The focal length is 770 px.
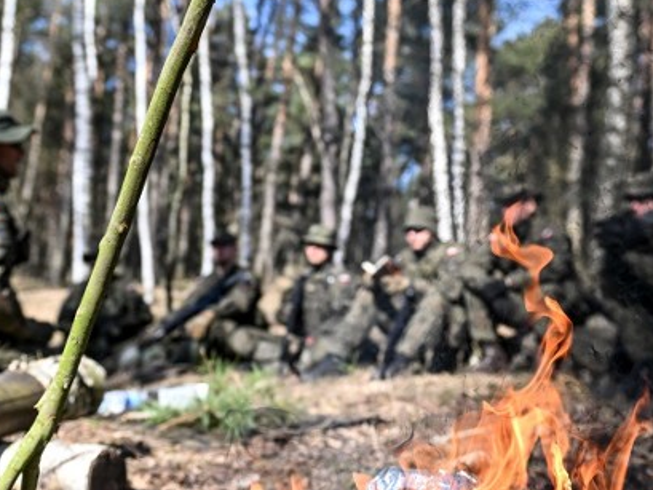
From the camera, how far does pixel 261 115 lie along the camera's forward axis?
77.3 ft

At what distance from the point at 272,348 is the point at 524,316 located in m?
2.88

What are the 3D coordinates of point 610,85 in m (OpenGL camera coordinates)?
(3.19, 1.80, -8.55)

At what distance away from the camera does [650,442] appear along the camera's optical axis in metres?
4.12

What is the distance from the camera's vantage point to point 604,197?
27.0 feet

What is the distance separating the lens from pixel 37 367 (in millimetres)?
4604

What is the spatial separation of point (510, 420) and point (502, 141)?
1404cm

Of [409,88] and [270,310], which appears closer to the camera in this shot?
[270,310]

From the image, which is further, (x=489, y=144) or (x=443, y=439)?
(x=489, y=144)

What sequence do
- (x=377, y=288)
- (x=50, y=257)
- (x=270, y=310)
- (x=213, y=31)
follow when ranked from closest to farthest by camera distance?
(x=377, y=288) < (x=270, y=310) < (x=213, y=31) < (x=50, y=257)

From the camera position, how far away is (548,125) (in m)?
22.0

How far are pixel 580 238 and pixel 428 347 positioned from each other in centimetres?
1070

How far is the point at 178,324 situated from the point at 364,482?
255 inches

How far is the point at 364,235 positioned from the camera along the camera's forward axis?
3095 cm

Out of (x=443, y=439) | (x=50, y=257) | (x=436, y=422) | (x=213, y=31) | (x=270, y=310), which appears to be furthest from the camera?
(x=50, y=257)

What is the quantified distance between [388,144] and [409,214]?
18.5 feet

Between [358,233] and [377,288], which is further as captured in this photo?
[358,233]

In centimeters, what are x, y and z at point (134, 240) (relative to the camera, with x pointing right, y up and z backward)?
(-516, 15, -2075)

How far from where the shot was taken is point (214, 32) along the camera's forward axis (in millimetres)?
20958

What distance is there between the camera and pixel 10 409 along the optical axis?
4.19 m

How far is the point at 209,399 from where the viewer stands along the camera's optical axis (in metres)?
5.55

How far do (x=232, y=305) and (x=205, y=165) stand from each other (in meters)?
5.26

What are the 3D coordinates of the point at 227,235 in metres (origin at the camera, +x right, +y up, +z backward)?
(-1.28, 0.13, -9.95)
